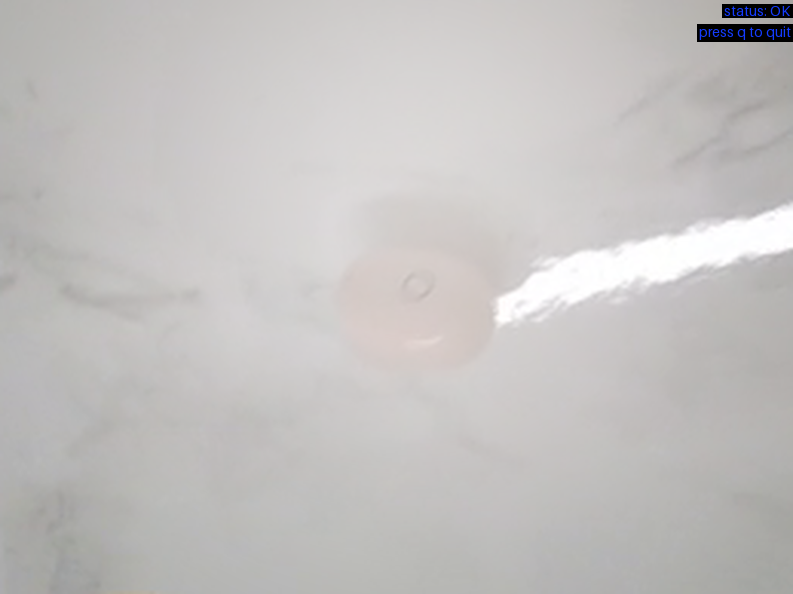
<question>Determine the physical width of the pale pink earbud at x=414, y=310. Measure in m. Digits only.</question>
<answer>0.021</answer>
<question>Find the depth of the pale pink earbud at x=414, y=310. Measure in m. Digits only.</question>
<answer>0.156</answer>
